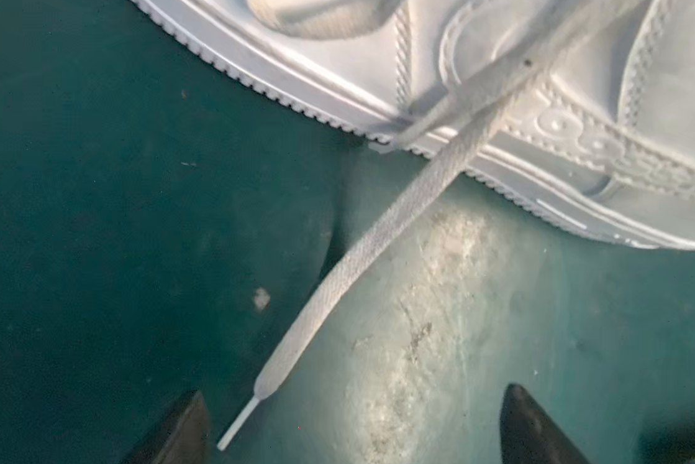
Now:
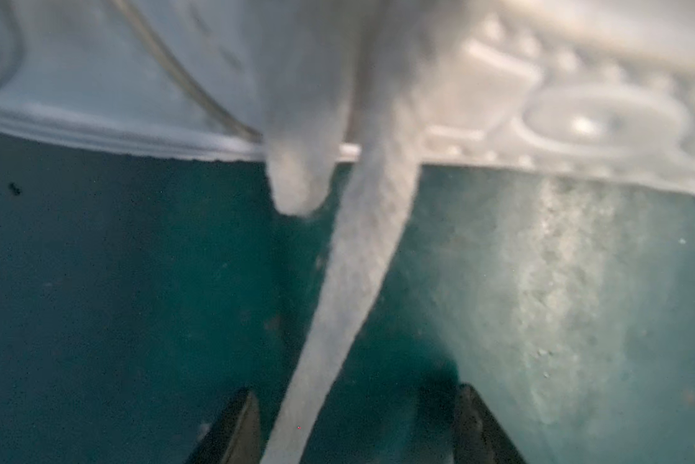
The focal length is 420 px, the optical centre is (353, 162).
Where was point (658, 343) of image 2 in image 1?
[527, 299]
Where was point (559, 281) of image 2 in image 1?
[485, 249]
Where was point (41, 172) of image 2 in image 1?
[204, 86]
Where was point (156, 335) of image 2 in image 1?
[246, 216]
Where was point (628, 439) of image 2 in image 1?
[504, 354]
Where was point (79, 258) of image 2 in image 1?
[211, 149]
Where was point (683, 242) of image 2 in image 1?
[546, 244]
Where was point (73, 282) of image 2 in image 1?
[201, 163]
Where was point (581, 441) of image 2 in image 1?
[480, 350]
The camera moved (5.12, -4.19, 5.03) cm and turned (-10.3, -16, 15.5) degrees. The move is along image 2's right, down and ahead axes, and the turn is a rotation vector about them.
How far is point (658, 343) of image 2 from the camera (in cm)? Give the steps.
Match in image 1: (527, 299)
Lens distortion: small, but non-square pixels can throw off triangulation
Estimated depth ≈ 9.5 cm
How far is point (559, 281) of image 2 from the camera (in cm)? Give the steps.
Match in image 1: (485, 249)
Lens distortion: small, but non-square pixels can throw off triangulation
Estimated depth ≈ 9.4 cm
